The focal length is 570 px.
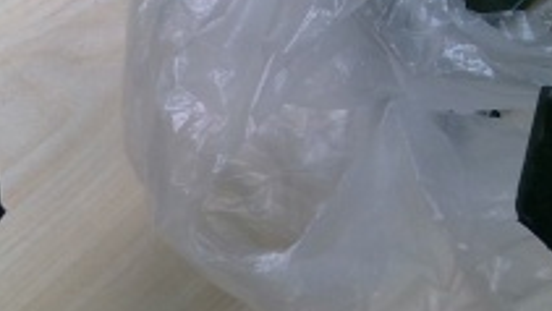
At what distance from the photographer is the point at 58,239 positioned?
0.538 feet

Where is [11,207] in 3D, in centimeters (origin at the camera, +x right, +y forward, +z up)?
(-7.9, 16.3, -1.6)

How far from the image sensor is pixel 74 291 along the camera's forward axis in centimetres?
16.3

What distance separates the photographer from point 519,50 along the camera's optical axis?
139 millimetres

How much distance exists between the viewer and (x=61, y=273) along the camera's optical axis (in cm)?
16.3

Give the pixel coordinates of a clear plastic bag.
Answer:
[278,118]

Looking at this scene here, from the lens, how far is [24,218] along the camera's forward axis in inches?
6.44

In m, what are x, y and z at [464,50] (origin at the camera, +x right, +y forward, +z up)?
(0.043, 0.134, 0.024)

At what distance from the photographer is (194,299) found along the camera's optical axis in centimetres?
16.8

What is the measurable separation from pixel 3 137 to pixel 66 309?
0.055 metres

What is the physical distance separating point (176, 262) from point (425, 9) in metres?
0.098

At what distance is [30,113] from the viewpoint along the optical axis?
0.168 meters

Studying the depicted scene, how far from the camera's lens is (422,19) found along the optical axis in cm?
13.3
